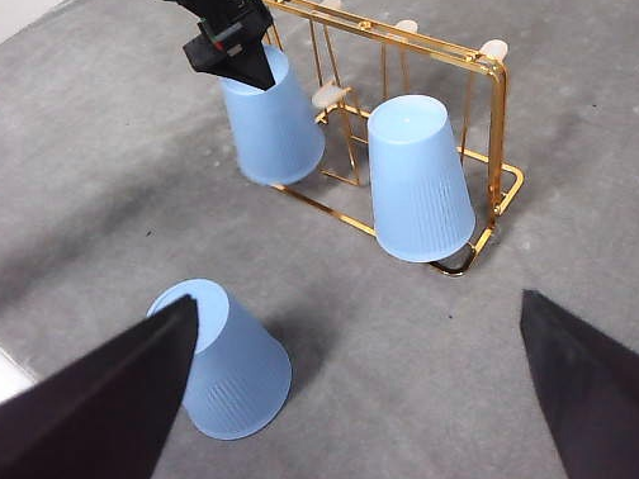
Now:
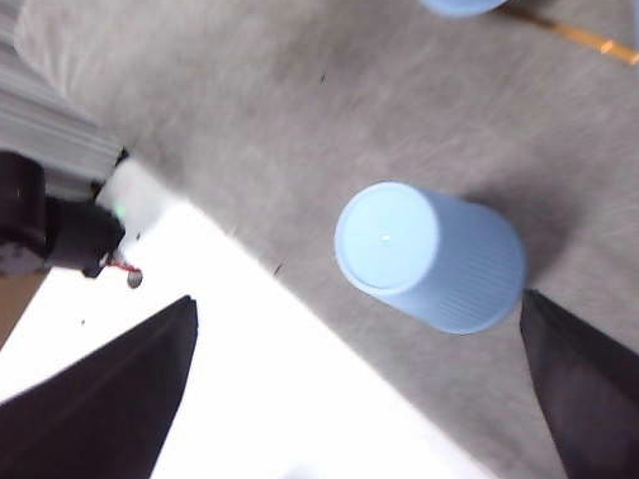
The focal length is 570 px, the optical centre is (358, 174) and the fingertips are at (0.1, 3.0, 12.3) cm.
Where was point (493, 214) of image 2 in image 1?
[273, 340]
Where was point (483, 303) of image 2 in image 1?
[255, 403]
